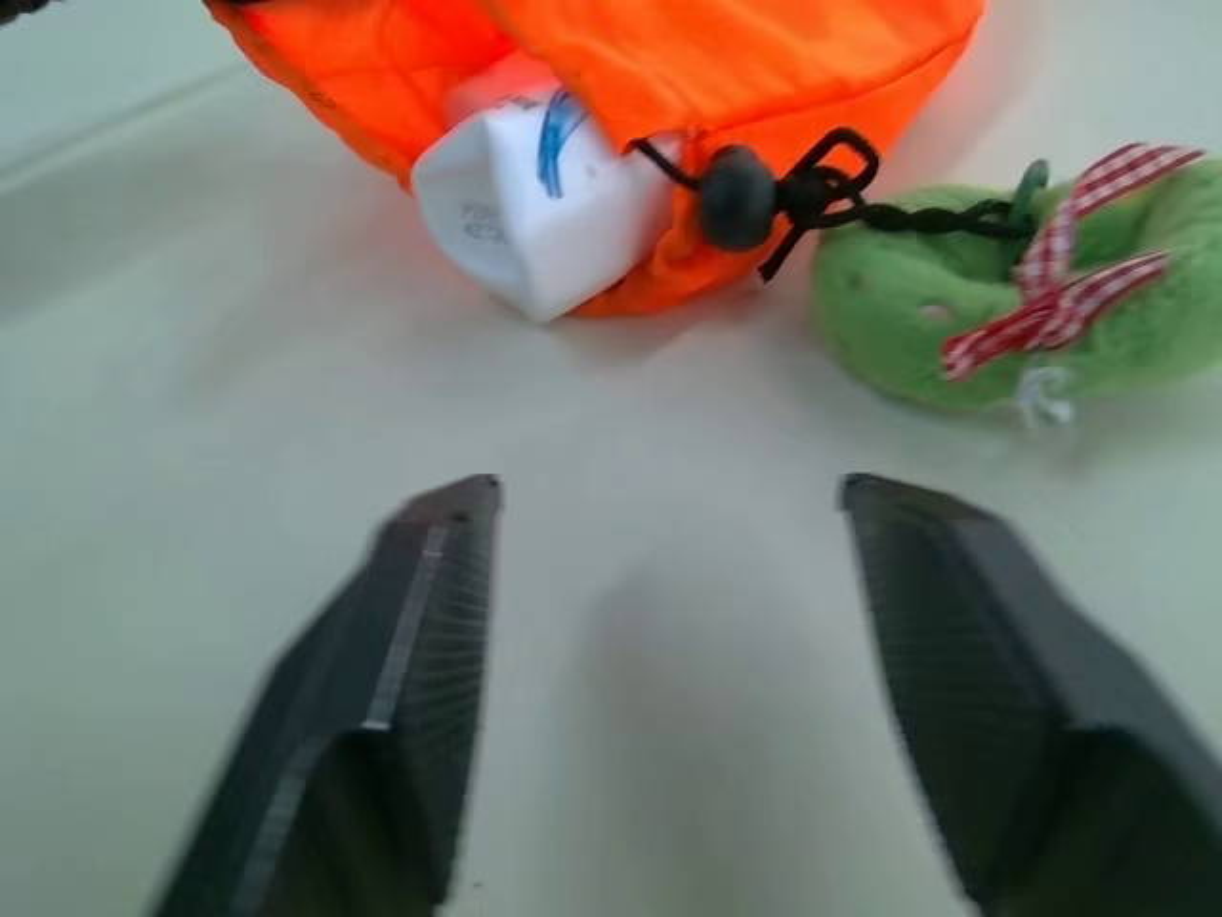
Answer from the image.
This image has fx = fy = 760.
breadth of the white tube at 526,201 = 4.5 cm
sensor-to-white tube at 526,201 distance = 14.3 cm
